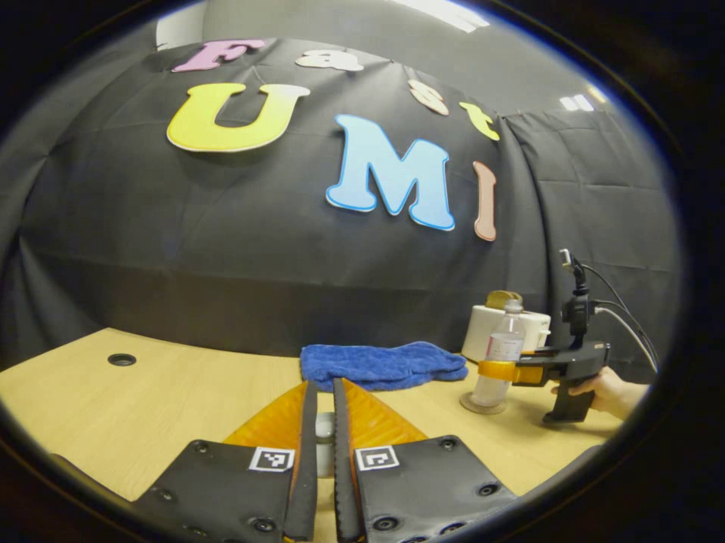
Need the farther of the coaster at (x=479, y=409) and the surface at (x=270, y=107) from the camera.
the surface at (x=270, y=107)
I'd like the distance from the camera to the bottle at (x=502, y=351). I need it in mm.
314 mm
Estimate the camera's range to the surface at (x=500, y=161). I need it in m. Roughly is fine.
0.75 m
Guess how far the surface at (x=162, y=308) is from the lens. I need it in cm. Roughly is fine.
37 cm
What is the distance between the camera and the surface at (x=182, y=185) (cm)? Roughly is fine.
37 cm
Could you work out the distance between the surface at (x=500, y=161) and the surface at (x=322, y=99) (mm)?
700 mm
